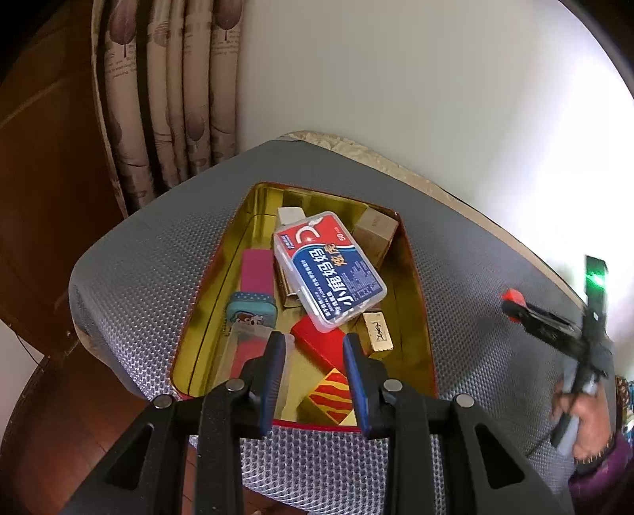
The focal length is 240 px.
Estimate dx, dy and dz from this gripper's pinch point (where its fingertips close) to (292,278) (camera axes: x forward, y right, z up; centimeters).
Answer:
(5.9, -1.6, 3.0)

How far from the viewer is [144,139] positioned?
1.524ft

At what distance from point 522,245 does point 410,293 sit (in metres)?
0.448

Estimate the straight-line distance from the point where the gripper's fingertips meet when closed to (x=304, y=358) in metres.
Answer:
0.082

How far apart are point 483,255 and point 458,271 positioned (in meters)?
0.098

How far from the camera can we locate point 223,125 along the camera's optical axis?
631 millimetres

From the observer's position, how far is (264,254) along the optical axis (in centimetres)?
23.6

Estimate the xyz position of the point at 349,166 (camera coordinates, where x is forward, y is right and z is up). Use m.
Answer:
(0.450, 0.073, 0.211)

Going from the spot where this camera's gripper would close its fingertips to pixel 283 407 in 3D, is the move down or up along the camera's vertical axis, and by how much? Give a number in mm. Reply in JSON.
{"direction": "down", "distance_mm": 74}

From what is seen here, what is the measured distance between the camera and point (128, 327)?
190mm

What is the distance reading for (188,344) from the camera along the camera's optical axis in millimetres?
145

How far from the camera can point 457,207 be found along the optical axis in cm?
43.9

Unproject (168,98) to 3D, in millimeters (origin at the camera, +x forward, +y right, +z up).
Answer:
(437, -384, 463)

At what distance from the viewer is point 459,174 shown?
46.7 cm

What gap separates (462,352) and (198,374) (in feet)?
0.873

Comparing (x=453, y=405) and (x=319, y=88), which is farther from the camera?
(x=319, y=88)

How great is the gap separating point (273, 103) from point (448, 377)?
76.0 cm

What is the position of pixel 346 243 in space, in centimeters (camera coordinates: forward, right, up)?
(19.9, 2.7, 2.4)

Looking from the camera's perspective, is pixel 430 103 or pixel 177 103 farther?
pixel 177 103

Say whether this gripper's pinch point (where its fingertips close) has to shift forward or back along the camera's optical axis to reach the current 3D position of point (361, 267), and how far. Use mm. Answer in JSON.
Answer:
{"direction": "forward", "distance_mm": 61}

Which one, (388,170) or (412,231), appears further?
(388,170)

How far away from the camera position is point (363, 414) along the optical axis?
70 millimetres

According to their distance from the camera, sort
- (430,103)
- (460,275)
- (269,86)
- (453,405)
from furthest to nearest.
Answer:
(269,86) > (430,103) > (460,275) > (453,405)

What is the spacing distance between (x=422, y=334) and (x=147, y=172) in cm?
73.2

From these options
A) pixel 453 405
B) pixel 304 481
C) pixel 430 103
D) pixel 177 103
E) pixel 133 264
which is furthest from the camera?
pixel 177 103

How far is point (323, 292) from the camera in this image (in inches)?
7.11

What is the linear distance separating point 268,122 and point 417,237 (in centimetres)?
58.2
